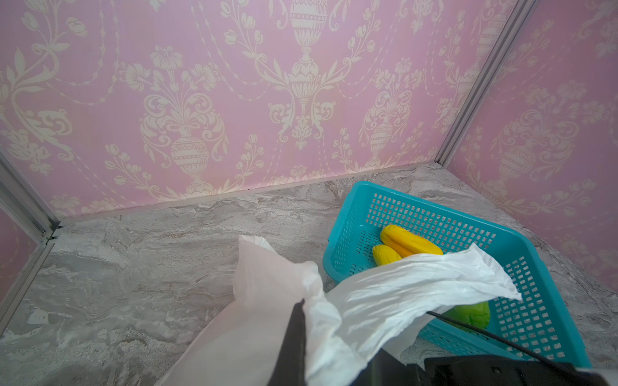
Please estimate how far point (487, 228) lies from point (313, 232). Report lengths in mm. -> Approximately 376 millimetres.
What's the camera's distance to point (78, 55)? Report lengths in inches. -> 14.6 inches or so.
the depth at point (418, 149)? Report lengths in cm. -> The depth is 83.1 centimetres.
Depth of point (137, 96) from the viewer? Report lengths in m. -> Around 0.432 metres.
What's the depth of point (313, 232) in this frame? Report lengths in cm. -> About 53.8 centimetres.
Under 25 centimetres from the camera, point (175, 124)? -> nope
